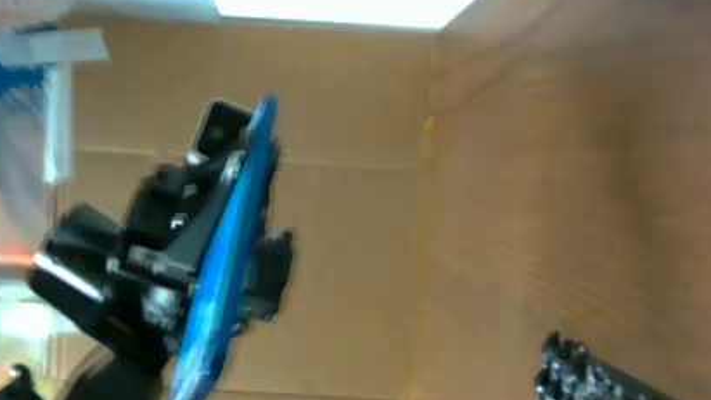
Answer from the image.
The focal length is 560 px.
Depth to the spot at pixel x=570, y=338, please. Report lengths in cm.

47.7 centimetres

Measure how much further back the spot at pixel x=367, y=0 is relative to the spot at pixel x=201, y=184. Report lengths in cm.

48.9 centimetres

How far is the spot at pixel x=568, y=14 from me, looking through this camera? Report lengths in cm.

51.8 centimetres

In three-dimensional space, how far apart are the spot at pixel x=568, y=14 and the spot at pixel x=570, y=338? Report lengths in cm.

27.5 centimetres

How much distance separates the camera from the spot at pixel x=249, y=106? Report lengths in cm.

87.8 centimetres

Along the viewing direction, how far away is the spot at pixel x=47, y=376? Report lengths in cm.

81.6 centimetres

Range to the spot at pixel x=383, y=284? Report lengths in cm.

93.7 centimetres

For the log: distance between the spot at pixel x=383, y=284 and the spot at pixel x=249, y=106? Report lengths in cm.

36.1 centimetres

